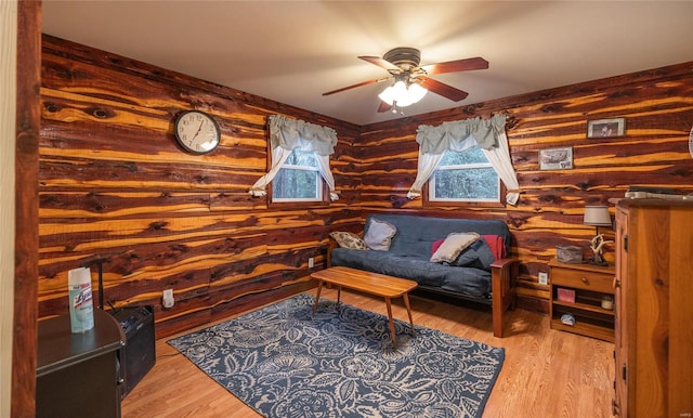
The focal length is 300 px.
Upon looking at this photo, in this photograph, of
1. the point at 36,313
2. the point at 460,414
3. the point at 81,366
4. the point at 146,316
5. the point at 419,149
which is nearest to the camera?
the point at 36,313

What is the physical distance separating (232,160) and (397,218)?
2192 millimetres

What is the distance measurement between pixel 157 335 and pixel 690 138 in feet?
15.4

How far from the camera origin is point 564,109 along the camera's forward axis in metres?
2.98

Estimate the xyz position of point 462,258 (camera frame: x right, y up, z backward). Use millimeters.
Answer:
(1172, -496, -3041)

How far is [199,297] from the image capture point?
2.88m

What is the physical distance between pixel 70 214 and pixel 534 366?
3492 millimetres

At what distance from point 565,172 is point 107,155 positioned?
4079 millimetres

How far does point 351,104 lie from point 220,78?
4.74 feet

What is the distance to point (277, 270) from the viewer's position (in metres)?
3.55

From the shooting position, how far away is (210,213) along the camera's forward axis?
2.96 meters

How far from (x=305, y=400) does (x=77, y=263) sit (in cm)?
190

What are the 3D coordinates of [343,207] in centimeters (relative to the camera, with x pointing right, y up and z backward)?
(-4, 2, -444)

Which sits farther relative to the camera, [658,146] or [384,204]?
[384,204]

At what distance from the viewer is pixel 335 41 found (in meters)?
2.11

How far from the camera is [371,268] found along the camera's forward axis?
3.38 meters

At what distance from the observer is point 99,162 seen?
2285 mm

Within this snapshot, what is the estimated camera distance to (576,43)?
2125mm

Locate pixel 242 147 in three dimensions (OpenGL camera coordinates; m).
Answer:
(-1.10, 0.65, -3.18)

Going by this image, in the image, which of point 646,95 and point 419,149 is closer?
point 646,95

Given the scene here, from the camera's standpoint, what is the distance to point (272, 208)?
3500 millimetres

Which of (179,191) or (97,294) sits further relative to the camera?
(179,191)

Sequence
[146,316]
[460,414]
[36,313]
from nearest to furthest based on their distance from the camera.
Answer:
[36,313] → [460,414] → [146,316]
